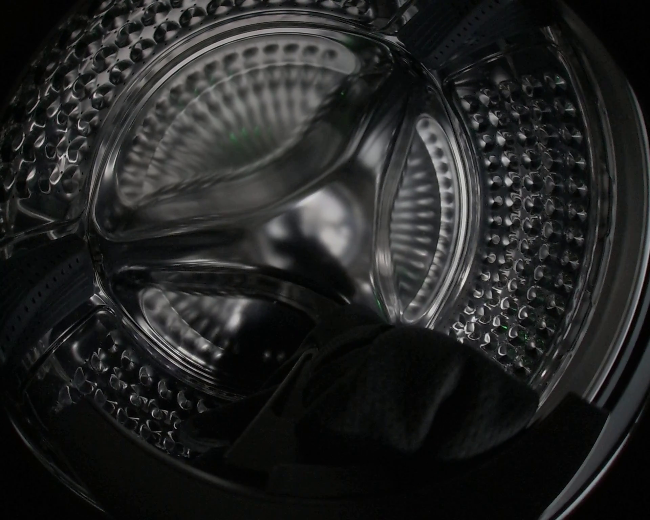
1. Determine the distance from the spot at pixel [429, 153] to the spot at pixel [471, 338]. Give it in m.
0.271 m.
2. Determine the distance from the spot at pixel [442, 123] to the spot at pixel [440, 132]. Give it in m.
0.013 m.
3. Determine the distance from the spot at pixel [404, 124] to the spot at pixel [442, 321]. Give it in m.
0.278 m.
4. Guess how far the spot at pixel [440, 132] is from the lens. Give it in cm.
17.4 cm.
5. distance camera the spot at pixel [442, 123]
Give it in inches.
6.6 in.
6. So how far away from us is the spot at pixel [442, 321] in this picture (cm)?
23.6 cm.
